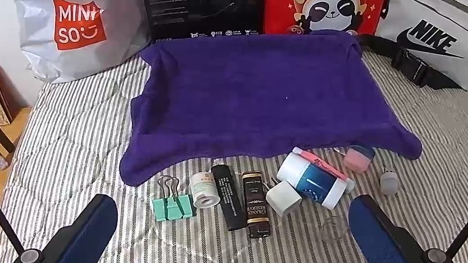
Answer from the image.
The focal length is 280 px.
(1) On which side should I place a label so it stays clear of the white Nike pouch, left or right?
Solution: Left
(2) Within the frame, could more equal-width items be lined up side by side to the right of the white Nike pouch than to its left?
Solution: No
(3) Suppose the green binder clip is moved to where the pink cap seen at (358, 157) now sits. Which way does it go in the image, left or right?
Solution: Right
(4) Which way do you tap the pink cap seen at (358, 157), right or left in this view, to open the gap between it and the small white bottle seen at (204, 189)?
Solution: Right
